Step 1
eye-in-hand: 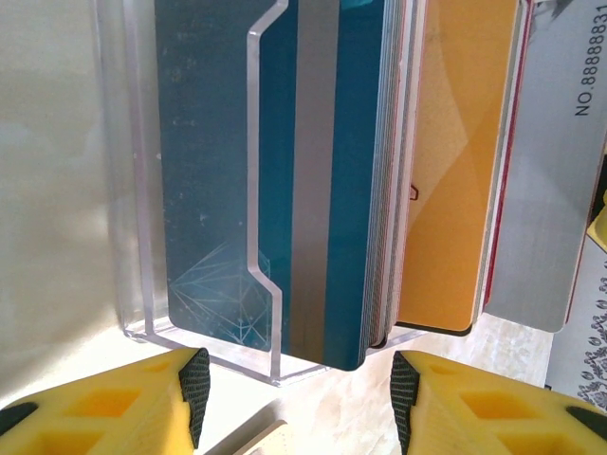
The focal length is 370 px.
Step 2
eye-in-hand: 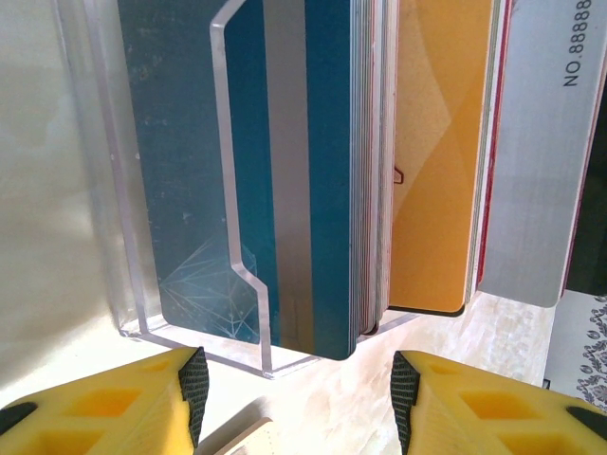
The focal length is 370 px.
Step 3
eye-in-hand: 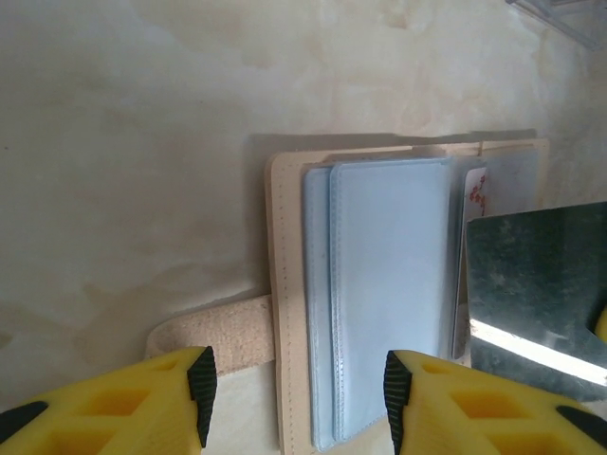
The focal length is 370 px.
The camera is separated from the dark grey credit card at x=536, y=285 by 14cm.
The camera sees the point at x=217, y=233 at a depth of 10cm.
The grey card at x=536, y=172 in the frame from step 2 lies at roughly 11cm from the camera.
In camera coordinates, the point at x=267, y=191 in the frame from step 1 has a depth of 8cm.
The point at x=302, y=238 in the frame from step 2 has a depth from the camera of 8cm.
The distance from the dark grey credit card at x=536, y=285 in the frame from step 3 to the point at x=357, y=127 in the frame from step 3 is 9cm.
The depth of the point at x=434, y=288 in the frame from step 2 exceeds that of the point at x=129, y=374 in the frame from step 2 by 3cm.
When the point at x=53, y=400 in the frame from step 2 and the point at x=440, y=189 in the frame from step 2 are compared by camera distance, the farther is the point at x=440, y=189 in the frame from step 2.
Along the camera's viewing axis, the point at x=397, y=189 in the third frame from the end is 8cm out.
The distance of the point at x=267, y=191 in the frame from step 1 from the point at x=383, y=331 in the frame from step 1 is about 4cm.
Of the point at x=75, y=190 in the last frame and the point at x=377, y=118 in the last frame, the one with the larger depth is the point at x=377, y=118 in the last frame.
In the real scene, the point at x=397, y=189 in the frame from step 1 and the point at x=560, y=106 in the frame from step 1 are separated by 6cm, point to point.
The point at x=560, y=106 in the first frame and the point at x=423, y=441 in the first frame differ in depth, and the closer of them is the point at x=423, y=441 in the first frame.
